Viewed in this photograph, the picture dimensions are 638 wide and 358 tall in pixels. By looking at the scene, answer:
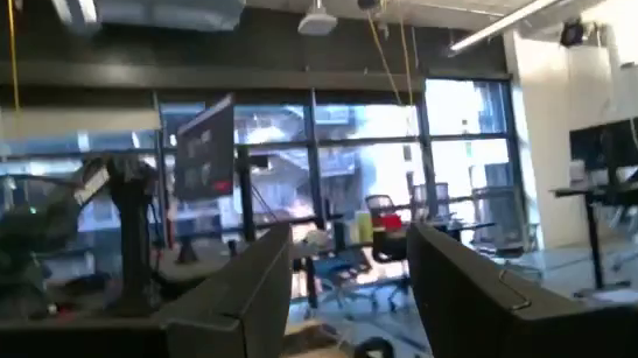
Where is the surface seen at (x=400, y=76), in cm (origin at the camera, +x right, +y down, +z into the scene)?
(90.0, -113.5, 417.1)

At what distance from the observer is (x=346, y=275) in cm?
352.5

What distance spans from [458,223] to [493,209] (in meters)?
1.162

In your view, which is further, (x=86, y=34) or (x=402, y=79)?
(x=402, y=79)

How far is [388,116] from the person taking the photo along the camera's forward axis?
4208 millimetres

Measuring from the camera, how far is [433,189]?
4339 millimetres

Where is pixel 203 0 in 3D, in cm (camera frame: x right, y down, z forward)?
(-87.9, -135.8, 283.4)

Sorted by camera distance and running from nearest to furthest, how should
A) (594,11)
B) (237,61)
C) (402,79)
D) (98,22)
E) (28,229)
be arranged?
1. (28,229)
2. (98,22)
3. (237,61)
4. (402,79)
5. (594,11)

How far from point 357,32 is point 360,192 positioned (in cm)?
169.5

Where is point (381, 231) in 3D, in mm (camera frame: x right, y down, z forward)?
(454, 378, 2753)

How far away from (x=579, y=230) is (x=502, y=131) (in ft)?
5.195

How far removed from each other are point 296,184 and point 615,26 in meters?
4.404

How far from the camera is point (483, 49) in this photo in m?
4.651

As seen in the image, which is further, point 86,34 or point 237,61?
point 237,61

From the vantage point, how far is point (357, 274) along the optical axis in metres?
3.666

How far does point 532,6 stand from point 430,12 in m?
1.071

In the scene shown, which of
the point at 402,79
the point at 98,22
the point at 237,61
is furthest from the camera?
the point at 402,79

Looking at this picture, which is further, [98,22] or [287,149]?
[287,149]

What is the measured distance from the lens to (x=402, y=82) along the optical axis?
4182 millimetres

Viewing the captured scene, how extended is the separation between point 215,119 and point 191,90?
90.42 inches

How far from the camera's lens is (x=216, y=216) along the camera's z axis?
3325 millimetres

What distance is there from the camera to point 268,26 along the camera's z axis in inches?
140.54

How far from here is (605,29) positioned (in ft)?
15.873
